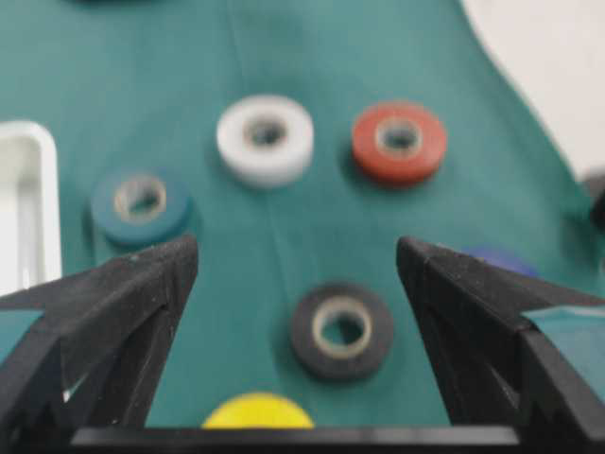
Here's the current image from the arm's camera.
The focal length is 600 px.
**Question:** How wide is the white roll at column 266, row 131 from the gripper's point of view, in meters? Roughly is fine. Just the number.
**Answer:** 0.07

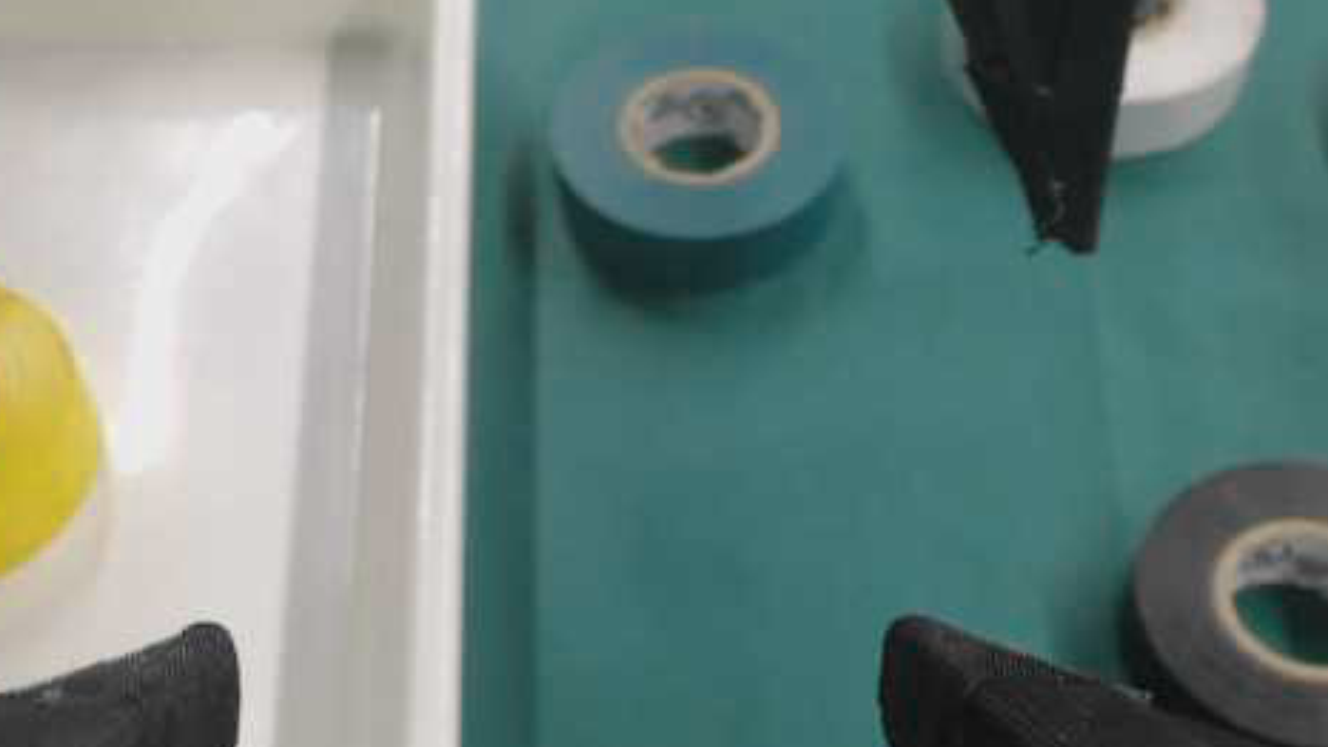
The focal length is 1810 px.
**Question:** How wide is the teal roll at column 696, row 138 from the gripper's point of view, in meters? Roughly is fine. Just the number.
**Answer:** 0.07

